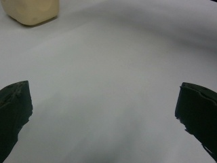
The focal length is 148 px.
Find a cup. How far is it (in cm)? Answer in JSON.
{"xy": [30, 11], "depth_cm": 23.4}
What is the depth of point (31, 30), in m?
0.25
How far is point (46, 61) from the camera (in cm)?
20.7
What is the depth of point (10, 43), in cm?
22.5
